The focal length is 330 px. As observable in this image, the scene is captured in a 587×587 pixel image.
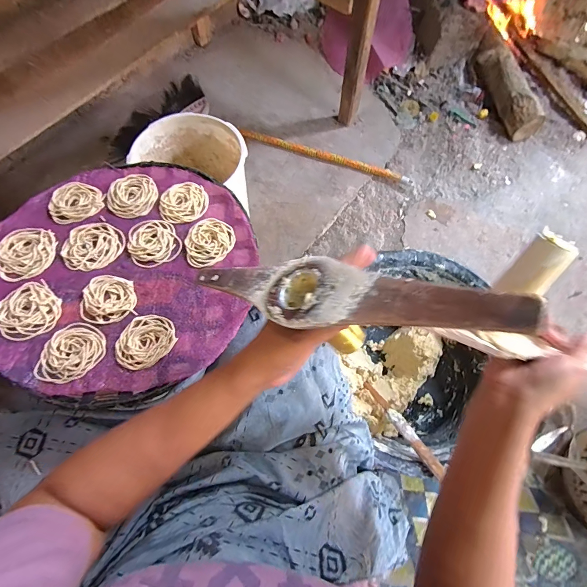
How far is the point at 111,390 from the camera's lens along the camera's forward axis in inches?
15.18

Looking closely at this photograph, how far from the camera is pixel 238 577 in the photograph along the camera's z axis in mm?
272

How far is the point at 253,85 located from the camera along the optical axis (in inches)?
47.02

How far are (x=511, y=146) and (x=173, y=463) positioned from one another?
127.6 cm

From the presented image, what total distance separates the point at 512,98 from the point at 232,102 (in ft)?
2.984

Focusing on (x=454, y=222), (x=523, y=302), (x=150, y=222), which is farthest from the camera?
(x=454, y=222)

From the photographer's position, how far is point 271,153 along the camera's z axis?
40.89 inches

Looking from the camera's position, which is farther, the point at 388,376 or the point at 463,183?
the point at 463,183

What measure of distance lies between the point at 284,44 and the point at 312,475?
4.695ft

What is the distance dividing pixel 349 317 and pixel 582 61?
158.6 centimetres

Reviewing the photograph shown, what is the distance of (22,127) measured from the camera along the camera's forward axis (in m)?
0.606

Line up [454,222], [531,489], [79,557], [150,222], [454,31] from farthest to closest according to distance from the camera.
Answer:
[454,31] → [454,222] → [531,489] → [150,222] → [79,557]

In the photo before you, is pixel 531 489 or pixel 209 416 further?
pixel 531 489

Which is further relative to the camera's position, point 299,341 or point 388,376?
point 388,376

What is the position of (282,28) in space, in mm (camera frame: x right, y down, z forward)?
(-41, -1009, 1271)

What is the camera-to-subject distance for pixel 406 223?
941 mm

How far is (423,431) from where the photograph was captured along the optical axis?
71.7cm

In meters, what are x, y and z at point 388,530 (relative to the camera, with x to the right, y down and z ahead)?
(0.145, 0.359, 0.500)

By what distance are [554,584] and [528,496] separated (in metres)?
0.163

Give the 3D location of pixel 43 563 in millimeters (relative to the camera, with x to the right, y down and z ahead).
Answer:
(-176, 190, 238)

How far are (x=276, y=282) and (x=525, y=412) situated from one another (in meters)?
0.268

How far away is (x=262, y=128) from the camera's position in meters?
1.085

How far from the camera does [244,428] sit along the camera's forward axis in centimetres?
44.9
